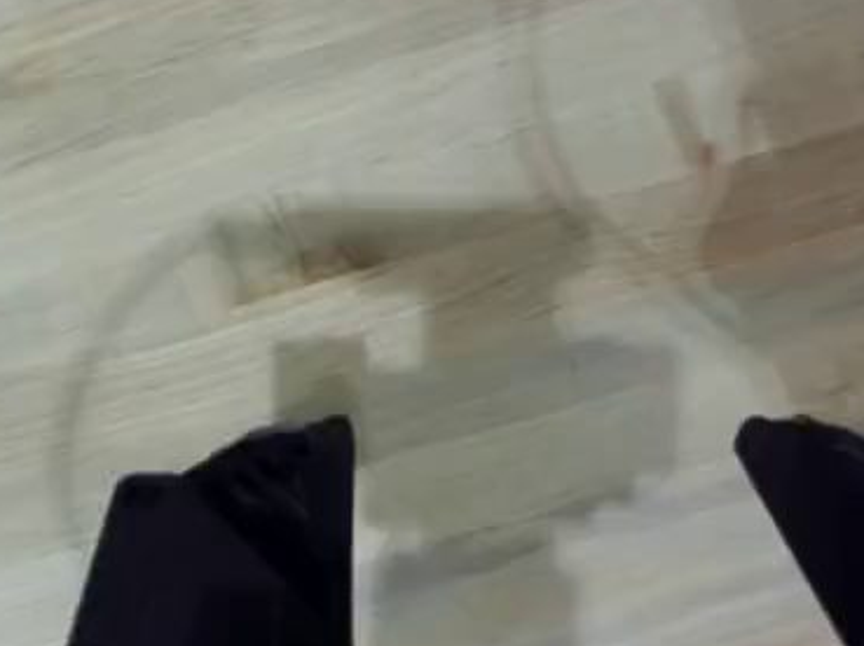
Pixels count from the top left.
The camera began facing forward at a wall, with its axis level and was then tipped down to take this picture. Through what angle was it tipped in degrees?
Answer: 85 degrees.
